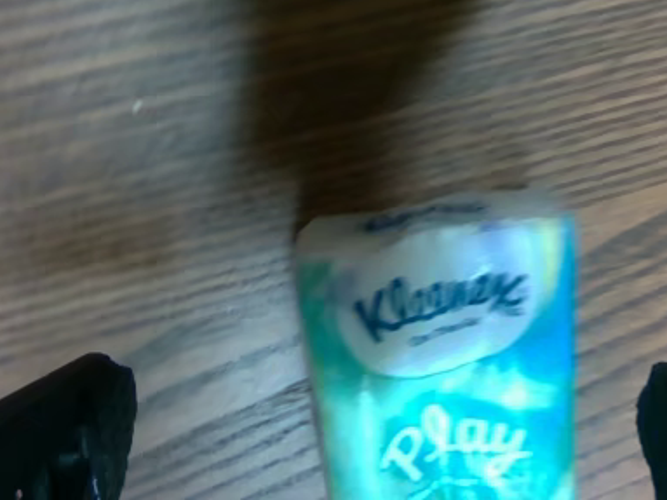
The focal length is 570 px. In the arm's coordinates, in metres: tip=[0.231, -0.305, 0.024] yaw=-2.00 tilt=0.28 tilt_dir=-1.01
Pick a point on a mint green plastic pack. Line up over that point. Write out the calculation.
Mint green plastic pack: at (439, 281)
Where the gripper would land: (371, 370)
Offset right in the image ≈ 0.012 m
Offset up in the image ≈ 0.017 m
Image right, in the arm's axes = (cos(yaw), sin(yaw)) = (cos(-2.00), sin(-2.00)) = (-0.416, -0.909)
Image up, in the arm's axes = (-sin(yaw), cos(yaw)) = (0.909, -0.416)
Move = offset right · image right + offset up · image up = 0.012 · (-0.416, -0.909) + 0.017 · (0.909, -0.416) = (0.010, -0.018) m
Target = tip + move = (0.231, -0.305) + (0.010, -0.018) = (0.241, -0.323) m
Length of the move = √(0.010² + (-0.018)²) = 0.021 m
Already lined up (within 0.02 m)? 0.021 ≥ 0.02, so no
